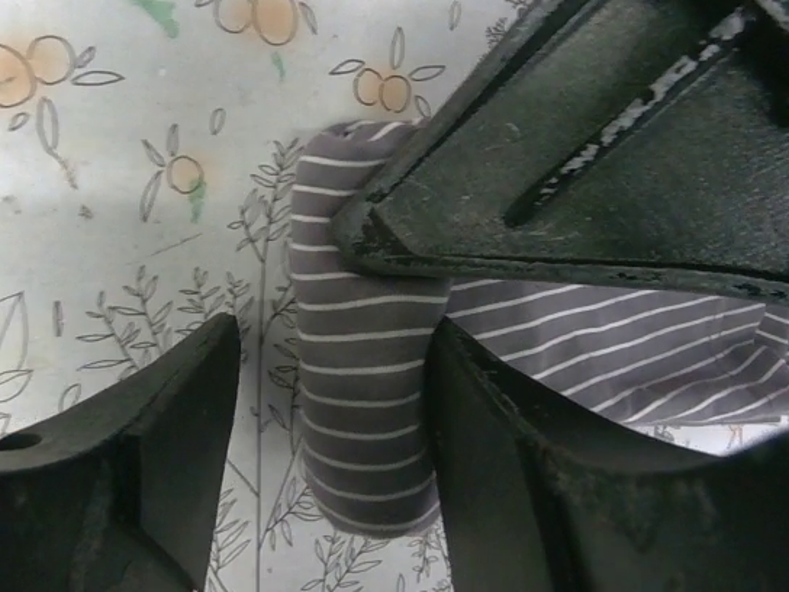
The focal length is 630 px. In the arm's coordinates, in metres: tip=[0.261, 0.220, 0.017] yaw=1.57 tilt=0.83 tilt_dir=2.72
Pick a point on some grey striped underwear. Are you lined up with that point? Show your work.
Grey striped underwear: at (664, 359)
Spot straight below the gripper: (327, 328)
Offset right in the picture ≈ 0.110 m
Offset up in the picture ≈ -0.021 m
Picture right, in the arm's axes = (cos(yaw), sin(yaw)) = (cos(1.57), sin(1.57)) = (0.001, 1.000)
Picture up, in the arm's axes = (-sin(yaw), cos(yaw)) = (-1.000, 0.001)
Move = offset right × picture right + offset up × picture up = 0.110 × (0.001, 1.000) + (-0.021) × (-1.000, 0.001) = (0.021, 0.110) m
Goal = tip + move = (0.261, 0.220) + (0.021, 0.110) = (0.282, 0.330) m
Length of the move = √(0.021² + 0.110²) = 0.112 m
Lined up (within 0.02 m)? 0.112 ≥ 0.02, so no
